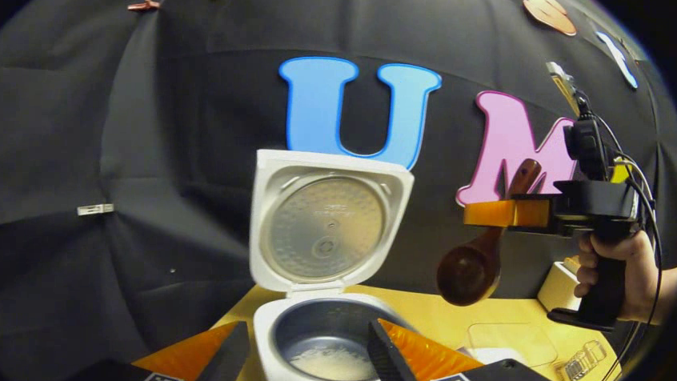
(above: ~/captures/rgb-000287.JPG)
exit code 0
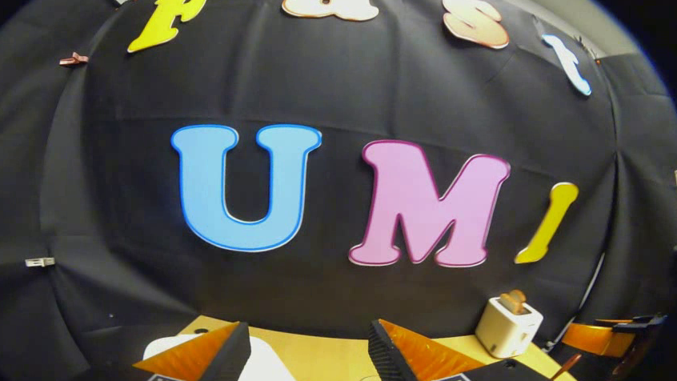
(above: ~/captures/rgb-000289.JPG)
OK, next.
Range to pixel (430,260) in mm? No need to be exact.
Approx. 571 mm.
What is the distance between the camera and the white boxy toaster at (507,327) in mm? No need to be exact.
Approx. 504 mm.
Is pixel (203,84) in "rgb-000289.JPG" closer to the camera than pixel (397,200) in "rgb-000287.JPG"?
No.
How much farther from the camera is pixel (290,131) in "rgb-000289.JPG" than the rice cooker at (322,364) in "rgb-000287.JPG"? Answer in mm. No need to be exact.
163 mm.
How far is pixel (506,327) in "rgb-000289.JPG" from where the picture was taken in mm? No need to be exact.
Approx. 508 mm.
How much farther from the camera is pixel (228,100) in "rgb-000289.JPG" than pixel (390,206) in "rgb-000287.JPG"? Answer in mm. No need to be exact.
84 mm.
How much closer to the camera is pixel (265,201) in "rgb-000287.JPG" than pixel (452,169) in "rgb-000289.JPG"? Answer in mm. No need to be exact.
210 mm.
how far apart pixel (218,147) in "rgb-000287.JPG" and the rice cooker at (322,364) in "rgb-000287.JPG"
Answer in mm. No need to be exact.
Approx. 579 mm.
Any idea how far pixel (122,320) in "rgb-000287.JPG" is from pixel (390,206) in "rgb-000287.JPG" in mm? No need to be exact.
Approx. 784 mm.
